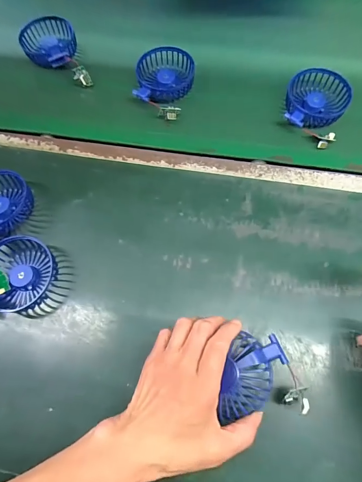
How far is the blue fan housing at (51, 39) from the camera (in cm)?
51.2
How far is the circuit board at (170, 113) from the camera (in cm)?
46.0
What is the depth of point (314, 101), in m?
0.44
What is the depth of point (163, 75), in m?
0.47
